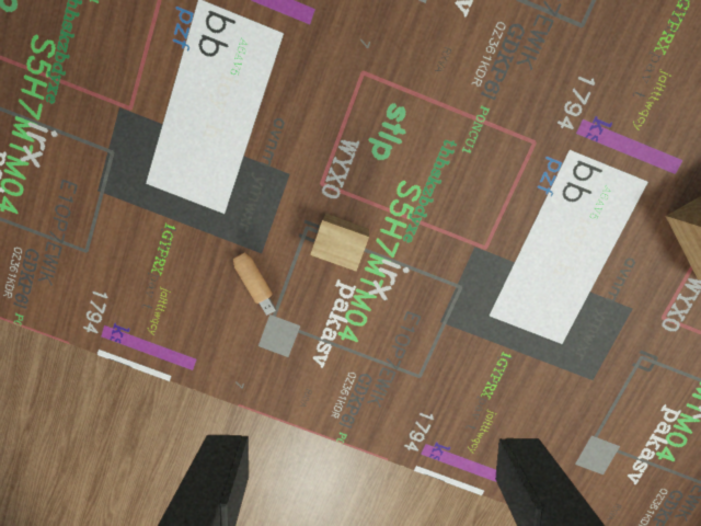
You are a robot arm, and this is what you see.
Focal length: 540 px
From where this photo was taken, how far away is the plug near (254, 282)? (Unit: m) roughly 0.405 metres
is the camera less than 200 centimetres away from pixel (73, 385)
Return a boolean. true
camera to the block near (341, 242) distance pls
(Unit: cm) roughly 37.7 centimetres
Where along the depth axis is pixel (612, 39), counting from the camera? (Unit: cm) roughly 36.5 centimetres
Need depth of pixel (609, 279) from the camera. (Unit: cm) roughly 40.6 centimetres
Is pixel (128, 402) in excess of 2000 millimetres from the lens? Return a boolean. false
